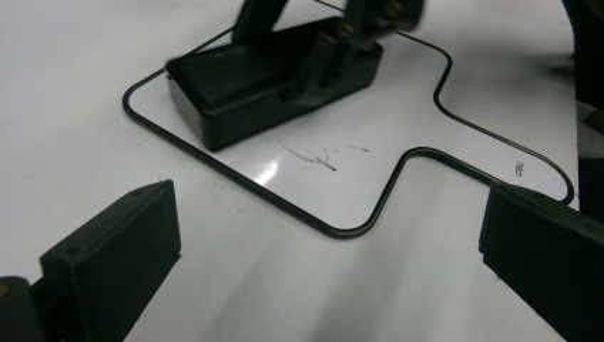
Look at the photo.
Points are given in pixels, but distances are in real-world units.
- range the point at (x=33, y=109) to the point at (x=497, y=327): 26.1 cm.
- extra camera distance the point at (x=553, y=150) compared to the point at (x=33, y=109): 3.0 cm.
- line length the point at (x=457, y=116) to the point at (x=279, y=302): 17.3 cm.
- true distance the point at (x=365, y=30) to the point at (x=151, y=106): 12.8 cm.
